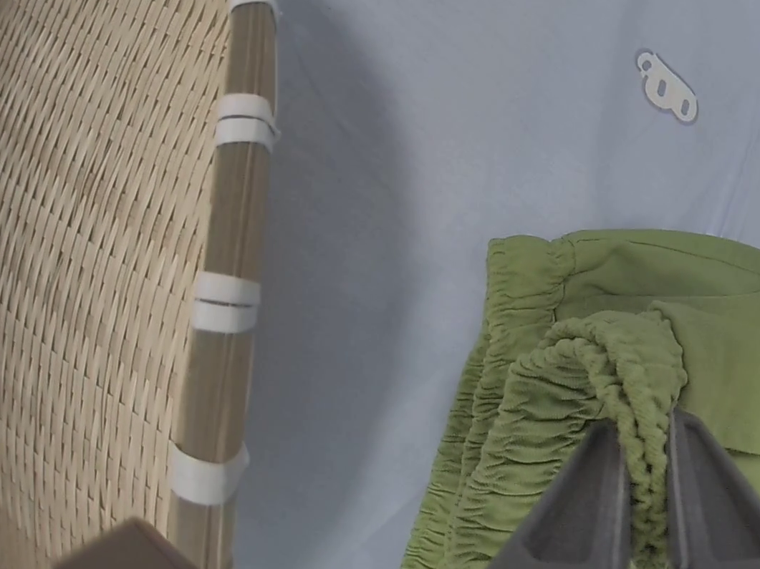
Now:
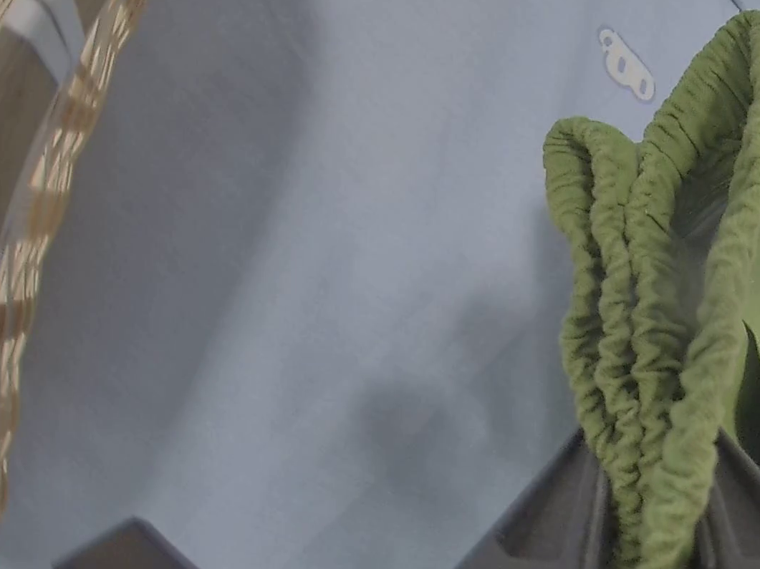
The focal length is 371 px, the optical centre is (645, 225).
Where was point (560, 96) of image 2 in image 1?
[598, 131]
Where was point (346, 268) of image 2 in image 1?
[406, 313]
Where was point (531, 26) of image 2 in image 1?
[567, 62]
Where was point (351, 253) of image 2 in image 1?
[409, 300]
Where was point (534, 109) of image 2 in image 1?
[572, 148]
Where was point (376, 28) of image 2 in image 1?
[415, 90]
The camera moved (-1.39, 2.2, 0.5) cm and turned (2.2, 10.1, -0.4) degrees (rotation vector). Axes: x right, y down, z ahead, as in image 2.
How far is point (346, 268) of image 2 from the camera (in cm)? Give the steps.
Match in image 1: (406, 313)
Lens distortion: too large to triangulate
Depth ≈ 9.3 cm
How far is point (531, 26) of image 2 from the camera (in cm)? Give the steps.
Match in image 1: (567, 62)
Lens distortion: too large to triangulate
Depth ≈ 16.4 cm
